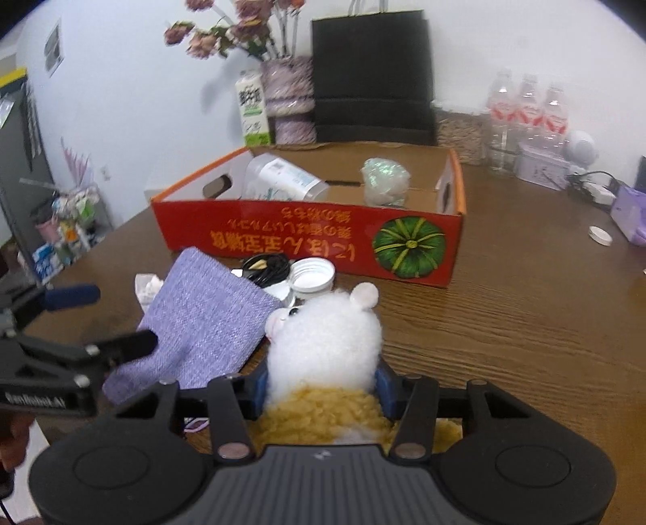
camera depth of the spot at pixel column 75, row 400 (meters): 0.091
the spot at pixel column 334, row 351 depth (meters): 0.119
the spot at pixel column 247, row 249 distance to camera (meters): 0.296
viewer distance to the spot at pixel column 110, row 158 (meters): 1.169
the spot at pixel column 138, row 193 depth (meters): 1.243
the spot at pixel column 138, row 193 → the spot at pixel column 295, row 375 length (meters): 1.548
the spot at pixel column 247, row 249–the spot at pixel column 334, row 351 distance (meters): 0.206
